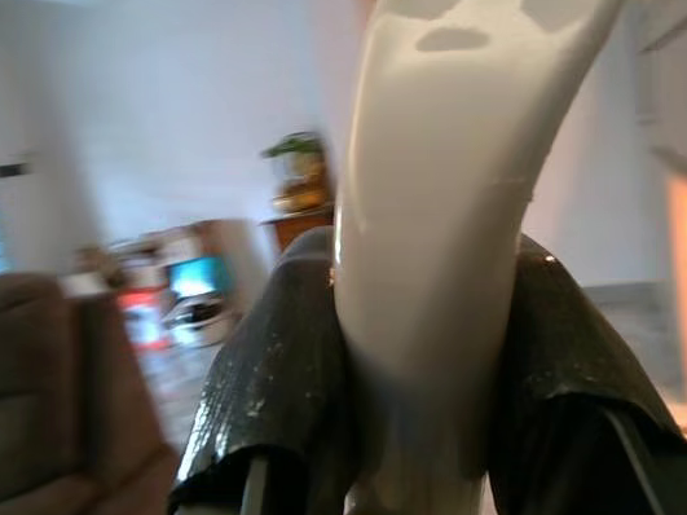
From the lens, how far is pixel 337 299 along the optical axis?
63 mm

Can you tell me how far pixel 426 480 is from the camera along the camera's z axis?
2.62 inches

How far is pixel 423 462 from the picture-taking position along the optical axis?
6.6cm

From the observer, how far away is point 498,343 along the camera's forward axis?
6.1 centimetres

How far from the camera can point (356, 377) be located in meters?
0.064

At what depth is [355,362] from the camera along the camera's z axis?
6.3 centimetres

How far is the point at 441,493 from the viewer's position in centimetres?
6.7
